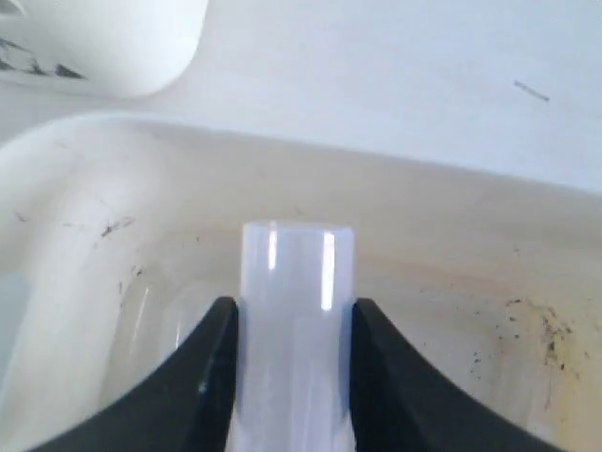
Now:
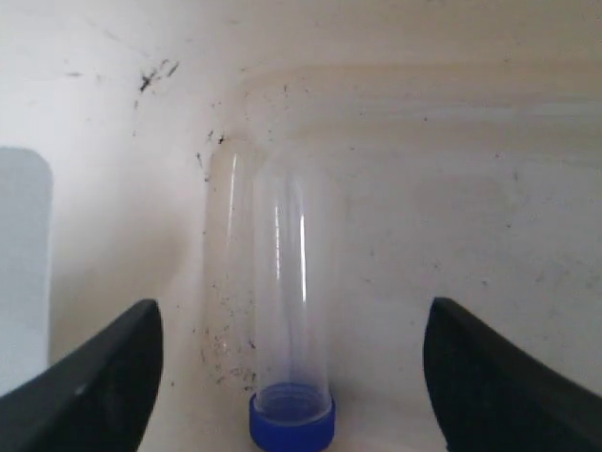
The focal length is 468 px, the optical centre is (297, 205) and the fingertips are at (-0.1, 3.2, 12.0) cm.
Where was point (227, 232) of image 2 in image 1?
[129, 350]
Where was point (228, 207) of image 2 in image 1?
[133, 330]
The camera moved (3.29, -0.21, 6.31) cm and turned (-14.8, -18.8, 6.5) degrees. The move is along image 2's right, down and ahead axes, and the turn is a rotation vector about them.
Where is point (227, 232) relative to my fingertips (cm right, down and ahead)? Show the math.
Match in image 1: (129, 350)
Lens distortion: small
With the camera's turn undone = (129, 350) rotated by (14.8, 18.8, -6.5) degrees = (302, 228)
Shift in x = 302 − 227 = 75 px
Pixels from centre = 302 − 297 = 5 px
Depth = (focal length × move right − pixels from centre × move ahead) / shift = (468 × 3.29 − 5 × 6.31) / 75 = (1539.72 − 31.55) / 75 = 1508.17 / 75 = 20.1 cm
Right of the camera = (x − centre x) × depth / focal length = (227 − 297) × 20.1 / 468 = -3.0 cm
Down from the camera = (y − centre y) × depth / focal length = (232 − 205) × 20.1 / 468 = 1.2 cm
From the fingertips = (right, down, depth) − fingertips = (-3.0, 1.2, 20.1) − (-0.1, 3.2, 12.0) = (-2.9, -2.0, 8.1) cm
Between the fingers? no
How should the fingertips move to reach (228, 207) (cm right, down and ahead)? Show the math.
Match in image 1: (133, 330)
Lens distortion: small
With the camera's turn undone = (133, 330) rotated by (14.8, 18.8, -6.5) degrees = (303, 210)
Shift in x = 303 − 228 = 75 px
Pixels from centre = 303 − 297 = 6 px
Depth = (focal length × move right − pixels from centre × move ahead) / shift = (468 × 3.29 − 6 × 6.31) / 75 = (1539.72 − 37.86) / 75 = 1501.86 / 75 = 20.0 cm
Right of the camera = (x − centre x) × depth / focal length = (228 − 297) × 20.0 / 468 = -2.9 cm
Down from the camera = (y − centre y) × depth / focal length = (207 − 205) × 20.0 / 468 = 0.1 cm
From the fingertips = (right, down, depth) − fingertips = (-2.9, 0.1, 20.0) − (-0.1, 3.2, 12.0) = (-2.8, -3.1, 8.0) cm
Between the fingers? no
